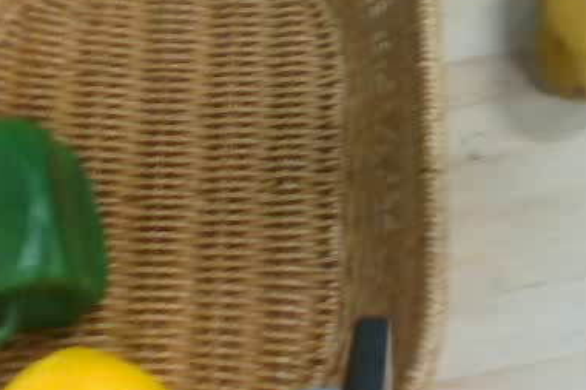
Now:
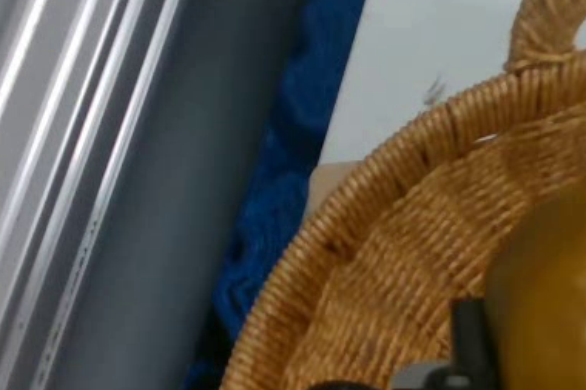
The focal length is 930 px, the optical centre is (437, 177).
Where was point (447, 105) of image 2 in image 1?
out of view
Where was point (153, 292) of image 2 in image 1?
out of view
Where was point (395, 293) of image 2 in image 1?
out of view
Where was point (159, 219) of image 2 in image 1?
out of view
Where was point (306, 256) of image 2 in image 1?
out of view
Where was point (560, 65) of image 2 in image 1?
out of view
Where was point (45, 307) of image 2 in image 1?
out of view
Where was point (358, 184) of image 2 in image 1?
out of view
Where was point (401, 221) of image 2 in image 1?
out of view
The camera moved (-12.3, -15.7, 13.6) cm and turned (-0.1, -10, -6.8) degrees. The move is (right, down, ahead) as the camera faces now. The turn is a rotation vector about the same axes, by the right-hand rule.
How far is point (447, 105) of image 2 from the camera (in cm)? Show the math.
Same point in image 1: out of view, so can't triangulate
Estimated depth ≈ 29.6 cm
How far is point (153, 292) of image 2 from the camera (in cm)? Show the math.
Same point in image 1: out of view, so can't triangulate
Estimated depth ≈ 64.9 cm
